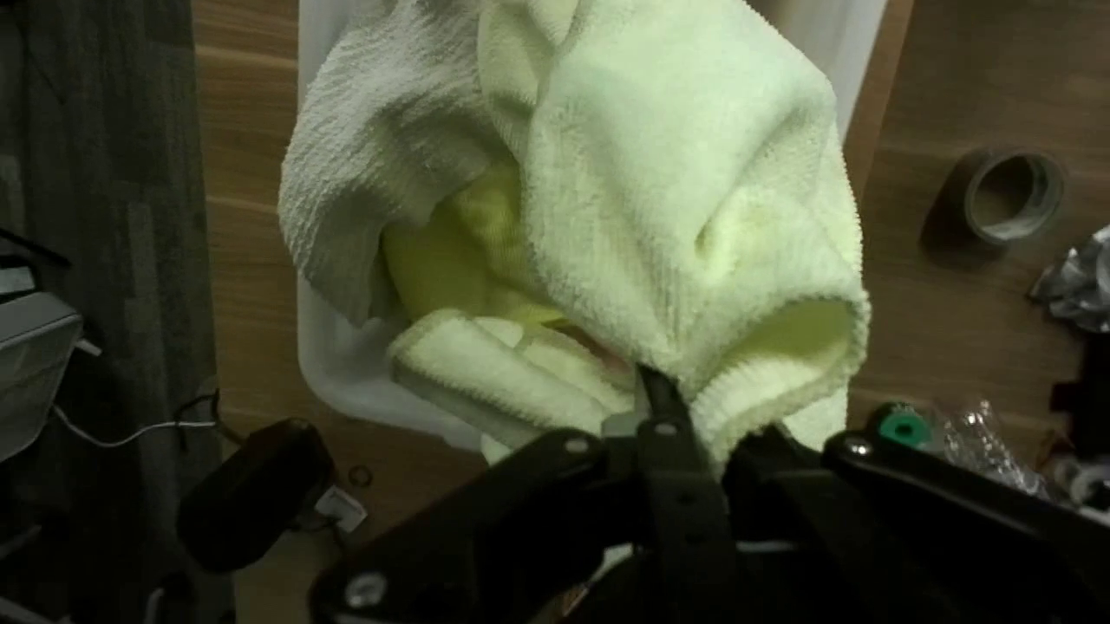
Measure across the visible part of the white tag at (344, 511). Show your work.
Actual span ~ 6.4 cm
Edges: (322, 495), (360, 523)
Apparent span = sqrt((360 - 322)**2 + (523 - 495)**2) = 47 px
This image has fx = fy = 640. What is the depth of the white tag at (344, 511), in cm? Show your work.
Depth = focal length * actual span / apparent span = 640 * 6.4 / 47 = 87.1 cm
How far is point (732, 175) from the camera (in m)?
0.161
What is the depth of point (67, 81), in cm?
150.2
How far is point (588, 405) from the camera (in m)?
0.168
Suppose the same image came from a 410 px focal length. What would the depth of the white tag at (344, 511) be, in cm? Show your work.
Depth = focal length * actual span / apparent span = 410 * 6.4 / 47 = 55.8 cm
